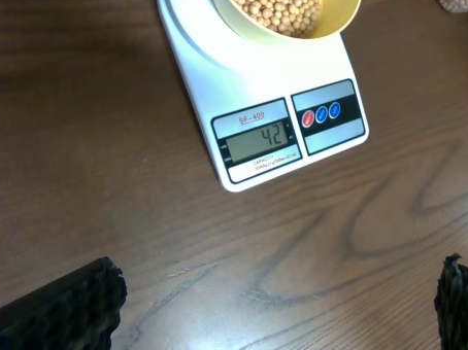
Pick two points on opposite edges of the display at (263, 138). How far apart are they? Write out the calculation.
Real span ≈ 5.0 cm
Edges: (230, 150), (285, 131)
Apparent span = √((285 − 230)² + (150 − 131)²) = 58 px
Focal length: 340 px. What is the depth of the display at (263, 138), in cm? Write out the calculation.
Distance = focal length × real span / apparent span = 340 × 5.0 / 58 = 29.3 cm
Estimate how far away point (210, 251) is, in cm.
27.0
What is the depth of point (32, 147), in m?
0.23
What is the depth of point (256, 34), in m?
0.23
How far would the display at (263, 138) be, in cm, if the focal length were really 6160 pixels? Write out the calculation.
Distance = focal length × real span / apparent span = 6160 × 5.0 / 58 = 531.0 cm
